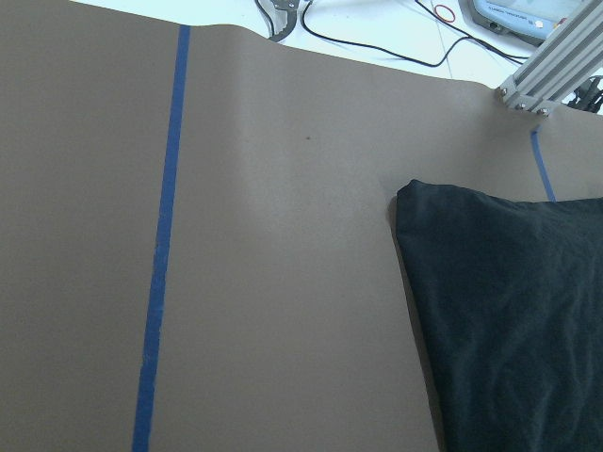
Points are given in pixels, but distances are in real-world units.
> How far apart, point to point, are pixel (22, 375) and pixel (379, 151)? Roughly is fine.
Approx. 341 mm.
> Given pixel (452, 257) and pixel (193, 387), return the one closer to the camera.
Pixel (193, 387).
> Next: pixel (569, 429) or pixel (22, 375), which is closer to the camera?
Pixel (22, 375).
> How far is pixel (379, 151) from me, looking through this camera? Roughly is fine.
Approx. 433 mm.
